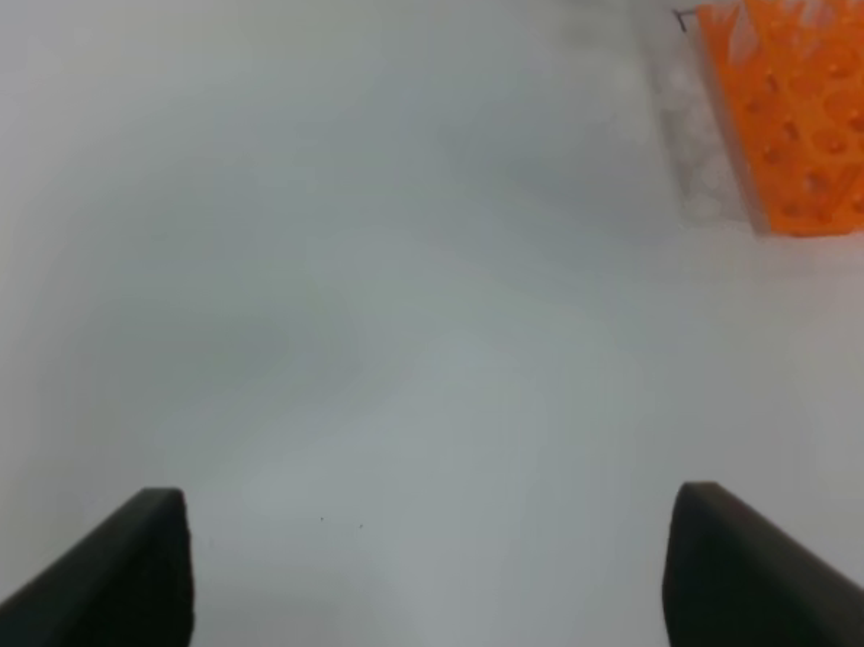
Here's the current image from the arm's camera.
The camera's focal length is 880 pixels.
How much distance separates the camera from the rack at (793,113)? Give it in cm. 38.5 centimeters
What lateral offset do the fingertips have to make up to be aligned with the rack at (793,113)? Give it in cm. Right 16.6 centimeters
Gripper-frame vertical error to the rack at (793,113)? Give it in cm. Up 1.3 centimeters
